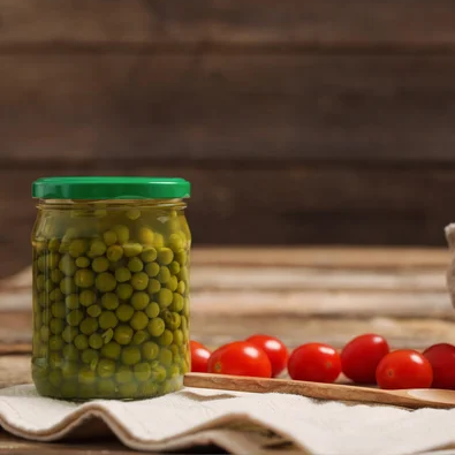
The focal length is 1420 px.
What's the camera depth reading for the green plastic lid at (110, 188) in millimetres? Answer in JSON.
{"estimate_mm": 763}
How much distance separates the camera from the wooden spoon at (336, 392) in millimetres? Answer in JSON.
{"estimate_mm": 783}
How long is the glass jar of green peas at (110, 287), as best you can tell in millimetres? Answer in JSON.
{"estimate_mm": 119}
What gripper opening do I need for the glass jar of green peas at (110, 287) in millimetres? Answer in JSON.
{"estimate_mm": 84}
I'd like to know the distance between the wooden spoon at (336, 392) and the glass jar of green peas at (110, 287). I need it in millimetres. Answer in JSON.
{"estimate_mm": 137}
